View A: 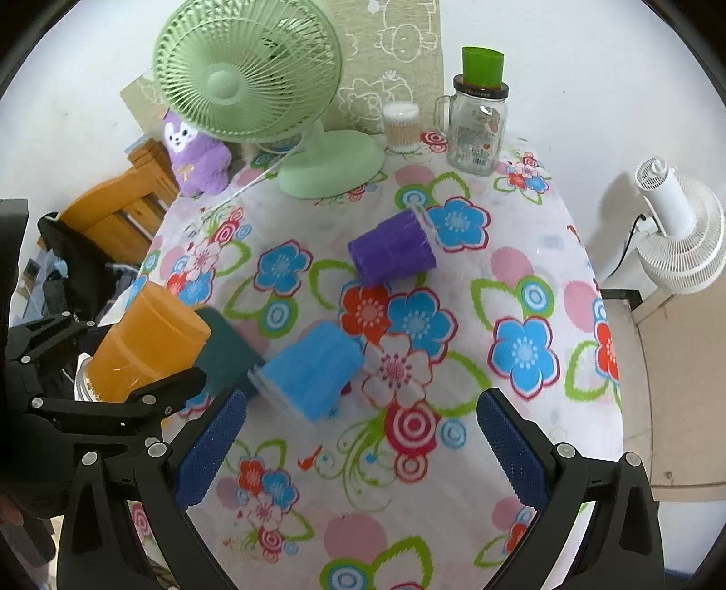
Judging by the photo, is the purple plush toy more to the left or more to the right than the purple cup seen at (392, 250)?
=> Left
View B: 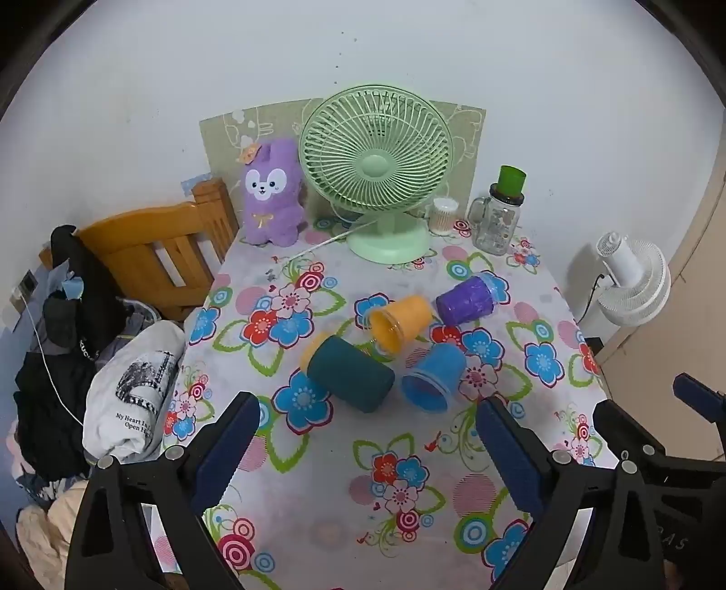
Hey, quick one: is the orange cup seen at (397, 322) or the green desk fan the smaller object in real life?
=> The orange cup
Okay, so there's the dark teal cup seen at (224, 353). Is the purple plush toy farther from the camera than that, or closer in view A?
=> Farther
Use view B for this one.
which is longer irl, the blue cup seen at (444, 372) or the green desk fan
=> The green desk fan
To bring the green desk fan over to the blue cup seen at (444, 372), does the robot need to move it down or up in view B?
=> Down
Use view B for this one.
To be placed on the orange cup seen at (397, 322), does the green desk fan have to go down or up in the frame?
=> Down
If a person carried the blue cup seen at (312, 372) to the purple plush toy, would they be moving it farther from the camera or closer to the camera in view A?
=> Farther
